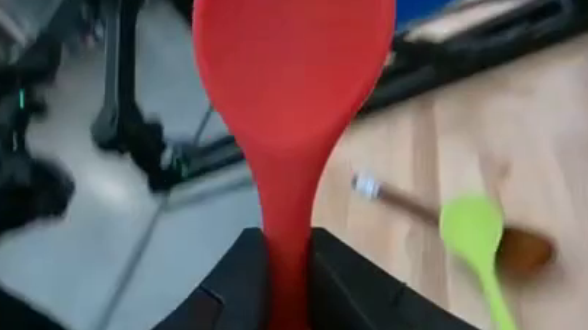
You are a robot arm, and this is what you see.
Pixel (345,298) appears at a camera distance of 0.072 m.
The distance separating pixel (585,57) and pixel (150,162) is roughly 0.567 m.
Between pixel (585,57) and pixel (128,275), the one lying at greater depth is pixel (128,275).
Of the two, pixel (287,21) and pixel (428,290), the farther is pixel (428,290).
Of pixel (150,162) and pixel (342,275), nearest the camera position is pixel (342,275).
